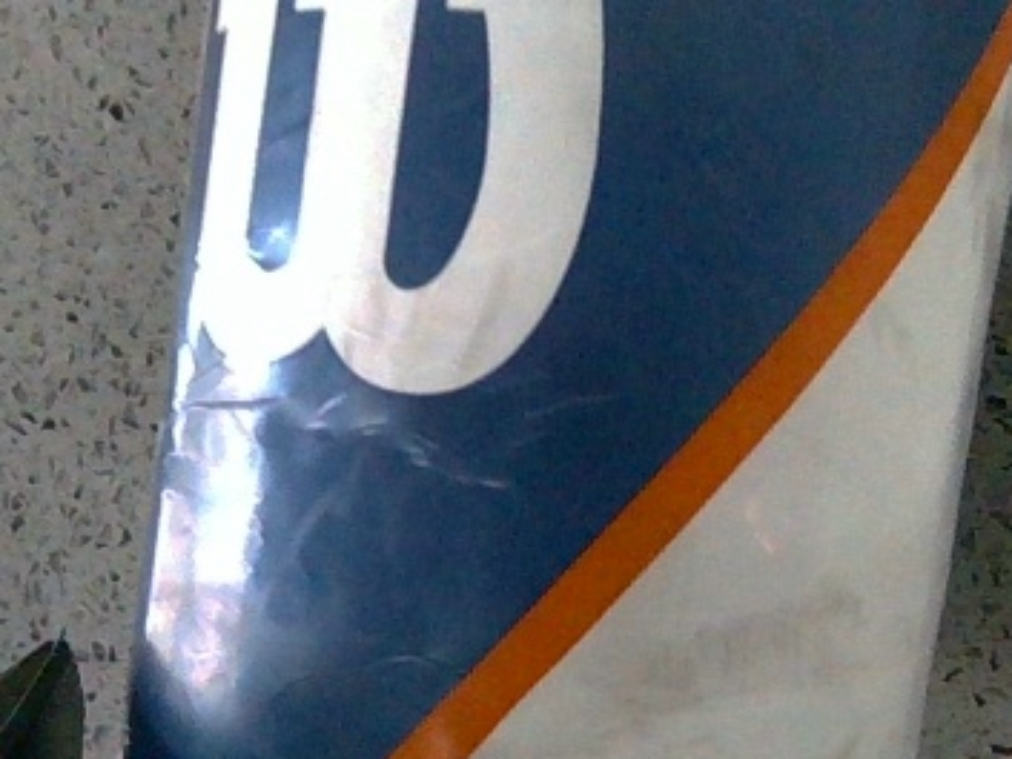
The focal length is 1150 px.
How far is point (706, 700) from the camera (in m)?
0.074
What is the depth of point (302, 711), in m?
0.076
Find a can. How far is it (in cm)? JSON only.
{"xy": [589, 416], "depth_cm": 7.1}
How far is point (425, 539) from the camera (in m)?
0.073
